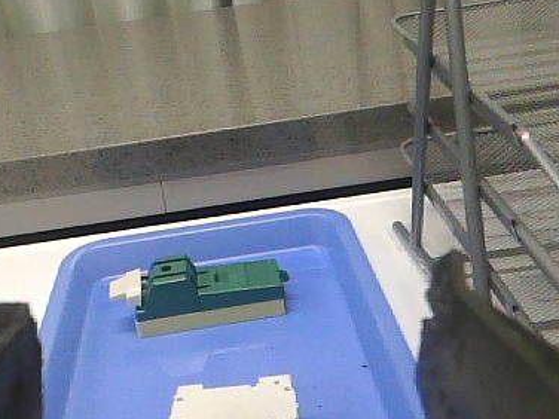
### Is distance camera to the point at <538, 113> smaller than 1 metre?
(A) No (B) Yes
B

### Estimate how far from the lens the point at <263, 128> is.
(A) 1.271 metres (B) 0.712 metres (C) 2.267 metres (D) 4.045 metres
B

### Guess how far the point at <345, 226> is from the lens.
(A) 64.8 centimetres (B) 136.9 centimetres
A

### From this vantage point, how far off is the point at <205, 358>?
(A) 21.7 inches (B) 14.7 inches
A

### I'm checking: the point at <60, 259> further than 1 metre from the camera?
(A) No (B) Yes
A

